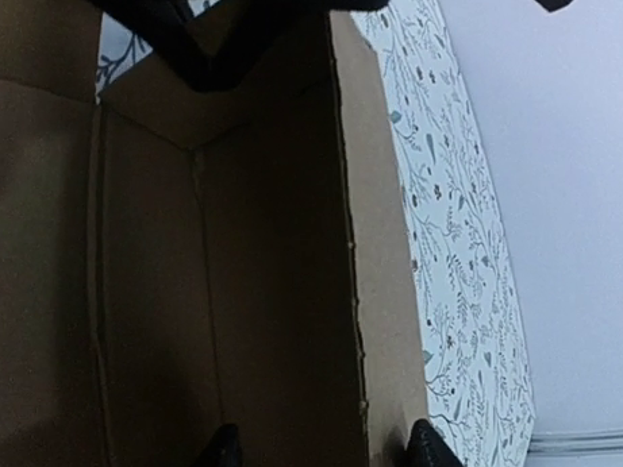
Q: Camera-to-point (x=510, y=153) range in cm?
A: Somewhere near 59.8 cm.
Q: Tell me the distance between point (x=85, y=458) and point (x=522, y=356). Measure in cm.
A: About 67.7 cm, straight-line.
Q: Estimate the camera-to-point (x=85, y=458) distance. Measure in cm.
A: The camera is 11.6 cm from point (x=85, y=458).
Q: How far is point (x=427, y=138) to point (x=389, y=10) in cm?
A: ~13.5 cm
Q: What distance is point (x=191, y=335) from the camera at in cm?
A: Estimated at 16.1 cm.
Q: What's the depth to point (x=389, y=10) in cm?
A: Approximately 41.5 cm.
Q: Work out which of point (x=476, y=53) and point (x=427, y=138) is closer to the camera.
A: Closer: point (x=427, y=138)
